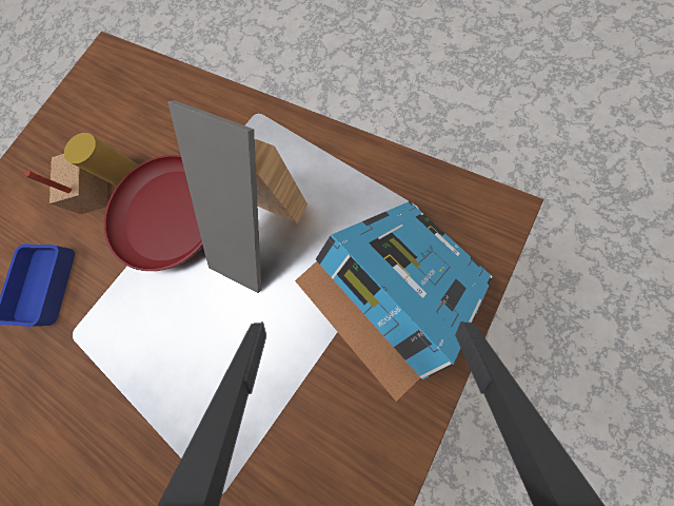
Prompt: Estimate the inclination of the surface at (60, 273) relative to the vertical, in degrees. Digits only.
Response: 0

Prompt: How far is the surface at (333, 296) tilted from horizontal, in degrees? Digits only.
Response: 0

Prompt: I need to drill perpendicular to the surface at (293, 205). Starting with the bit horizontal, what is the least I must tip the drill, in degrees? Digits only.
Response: 0

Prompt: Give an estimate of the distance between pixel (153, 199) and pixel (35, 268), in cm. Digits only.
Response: 20.2

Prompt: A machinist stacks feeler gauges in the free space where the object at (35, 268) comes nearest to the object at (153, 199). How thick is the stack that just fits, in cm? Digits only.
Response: 7.2

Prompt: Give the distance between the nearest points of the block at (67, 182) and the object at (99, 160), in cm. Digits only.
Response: 1.1

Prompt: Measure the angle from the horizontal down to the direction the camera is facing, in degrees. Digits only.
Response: 76

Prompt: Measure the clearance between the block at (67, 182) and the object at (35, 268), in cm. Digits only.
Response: 5.4

